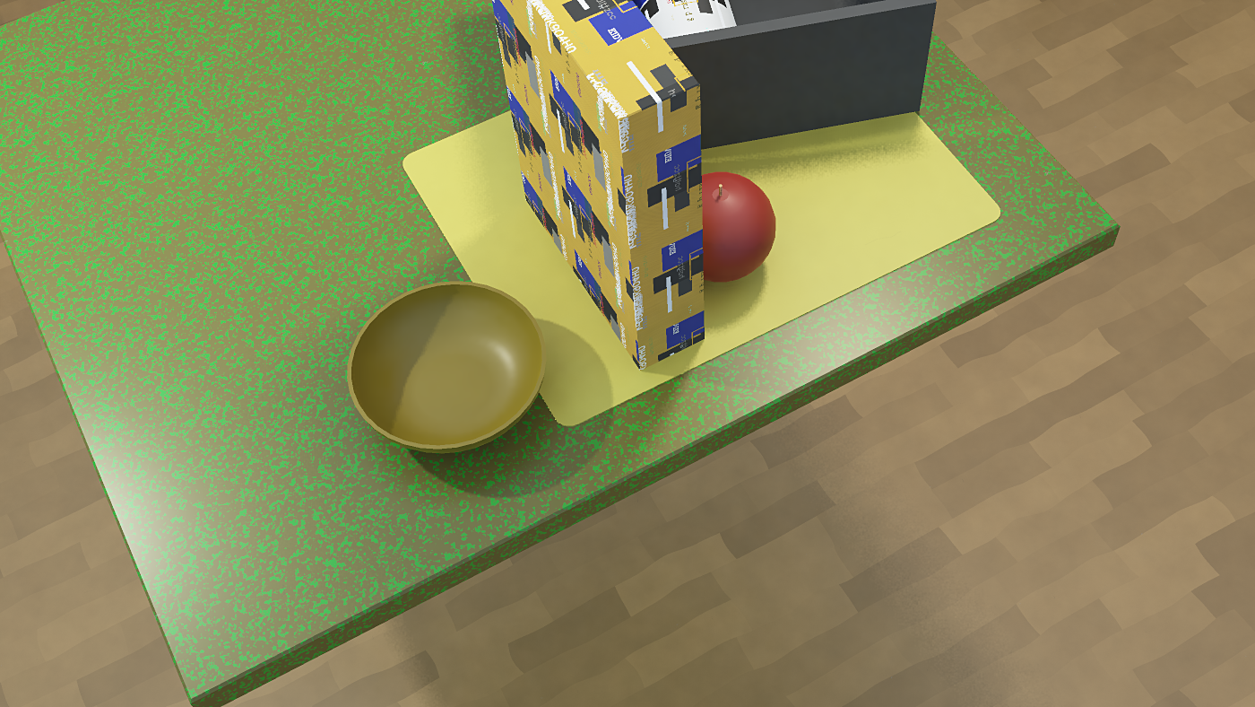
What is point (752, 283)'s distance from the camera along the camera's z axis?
1157 mm

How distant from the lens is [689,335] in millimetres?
1115

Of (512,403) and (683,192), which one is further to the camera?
(512,403)

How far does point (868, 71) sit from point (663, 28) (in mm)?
165

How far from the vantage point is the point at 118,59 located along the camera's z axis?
52.27 inches

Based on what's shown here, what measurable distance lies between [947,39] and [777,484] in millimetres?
802

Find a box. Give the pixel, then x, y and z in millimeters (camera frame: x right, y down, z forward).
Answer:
(611, 161), at (-10, -120, 943)

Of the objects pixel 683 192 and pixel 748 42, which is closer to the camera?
pixel 683 192

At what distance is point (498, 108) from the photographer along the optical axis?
4.174ft

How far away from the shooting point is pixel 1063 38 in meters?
2.26

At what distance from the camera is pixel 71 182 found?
4.106 feet

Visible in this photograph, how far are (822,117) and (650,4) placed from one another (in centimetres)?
16.7

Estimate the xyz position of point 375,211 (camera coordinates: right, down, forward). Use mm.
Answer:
(-203, -114, 1218)

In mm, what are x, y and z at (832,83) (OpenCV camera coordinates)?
(162, -213, 1198)

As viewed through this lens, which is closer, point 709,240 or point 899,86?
point 709,240

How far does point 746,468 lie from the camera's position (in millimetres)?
1884

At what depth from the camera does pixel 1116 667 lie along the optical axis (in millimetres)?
1718

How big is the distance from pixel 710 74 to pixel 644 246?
223 mm
